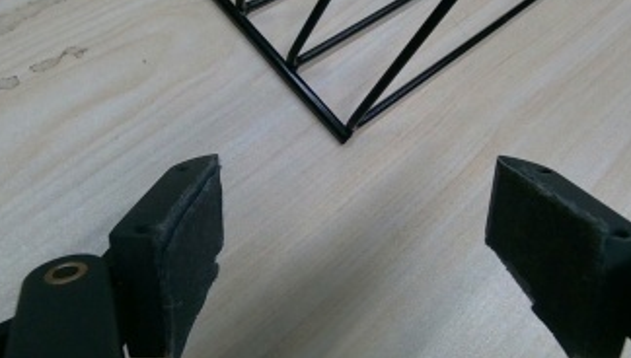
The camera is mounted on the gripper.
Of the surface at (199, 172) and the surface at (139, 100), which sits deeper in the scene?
The surface at (139, 100)
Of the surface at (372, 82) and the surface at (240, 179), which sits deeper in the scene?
The surface at (372, 82)
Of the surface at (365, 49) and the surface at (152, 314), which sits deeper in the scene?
The surface at (365, 49)
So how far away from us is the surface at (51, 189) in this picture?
12.9 centimeters
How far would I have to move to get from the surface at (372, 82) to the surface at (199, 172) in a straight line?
9.4 centimeters
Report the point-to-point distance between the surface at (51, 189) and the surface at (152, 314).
8.2 centimeters
